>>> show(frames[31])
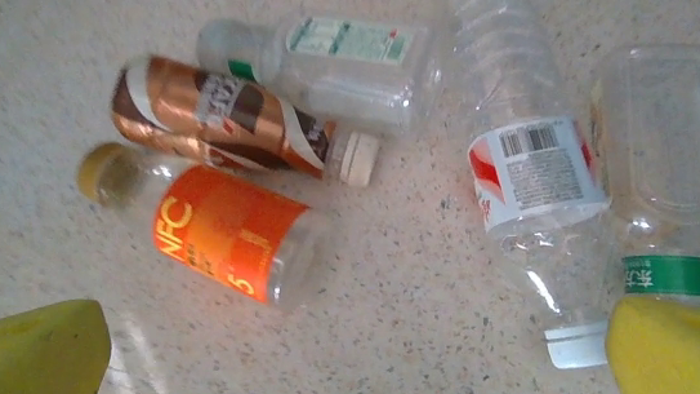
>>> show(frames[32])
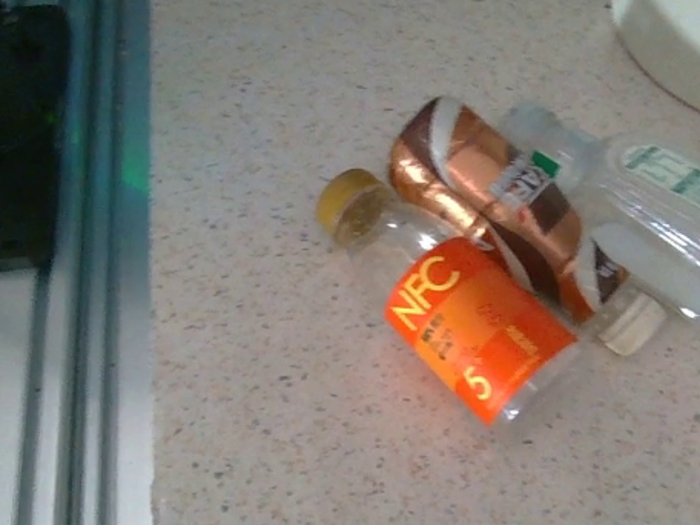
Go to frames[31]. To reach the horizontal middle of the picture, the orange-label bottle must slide right.
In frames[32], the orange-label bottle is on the right.
